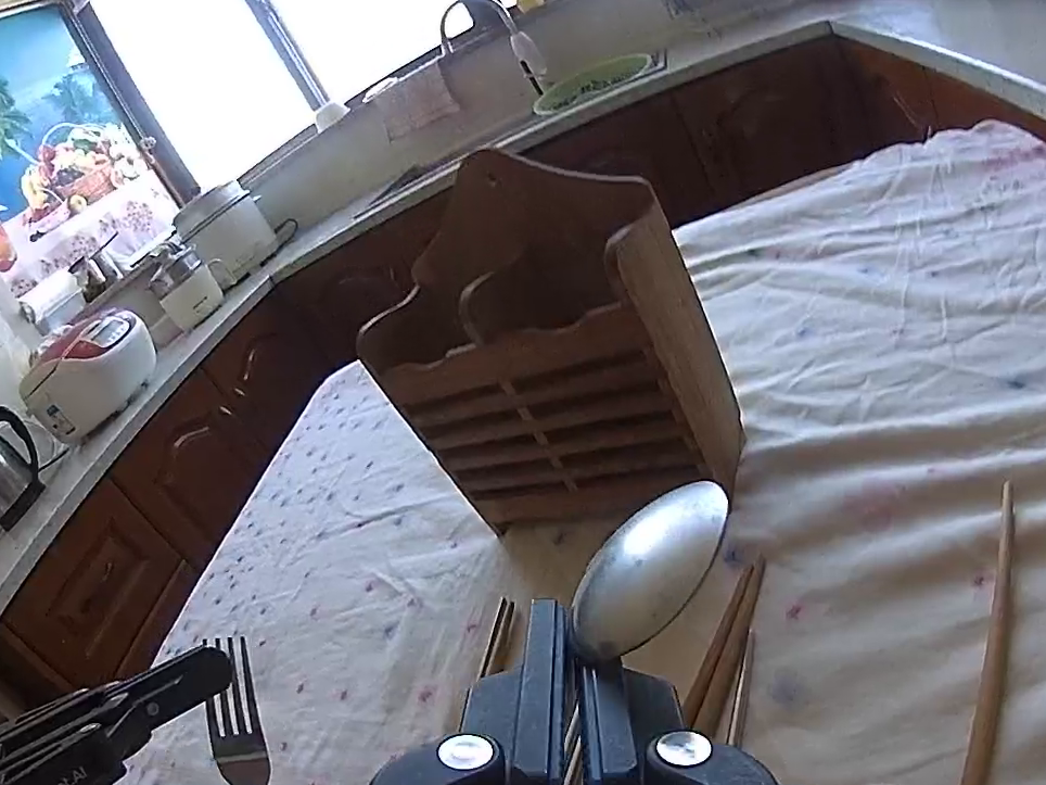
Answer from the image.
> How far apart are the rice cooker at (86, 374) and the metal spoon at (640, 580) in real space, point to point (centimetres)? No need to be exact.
141 cm
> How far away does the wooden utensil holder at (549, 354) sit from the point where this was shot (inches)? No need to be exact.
11 in
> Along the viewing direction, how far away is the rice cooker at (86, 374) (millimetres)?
1111 mm
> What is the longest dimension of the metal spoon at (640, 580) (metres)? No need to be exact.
0.04 m
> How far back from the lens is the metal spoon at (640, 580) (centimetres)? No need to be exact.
10 cm
